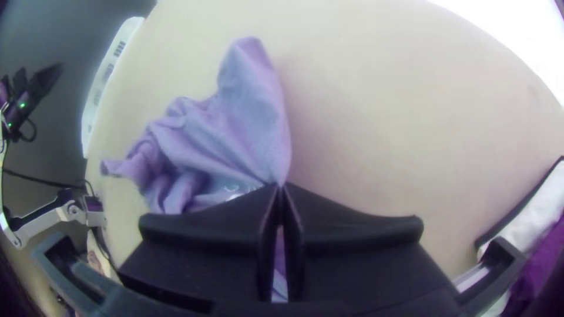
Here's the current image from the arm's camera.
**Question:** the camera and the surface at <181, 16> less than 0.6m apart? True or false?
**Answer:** True

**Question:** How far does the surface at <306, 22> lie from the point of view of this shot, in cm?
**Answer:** It's about 21.7cm away.

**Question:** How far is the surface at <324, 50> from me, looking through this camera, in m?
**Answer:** Somewhere near 0.201m.

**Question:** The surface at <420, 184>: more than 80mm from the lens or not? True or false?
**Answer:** True

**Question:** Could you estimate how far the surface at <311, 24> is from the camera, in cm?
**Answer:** 21.4cm, roughly.

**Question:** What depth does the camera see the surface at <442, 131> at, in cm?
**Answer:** It's 14.1cm away.

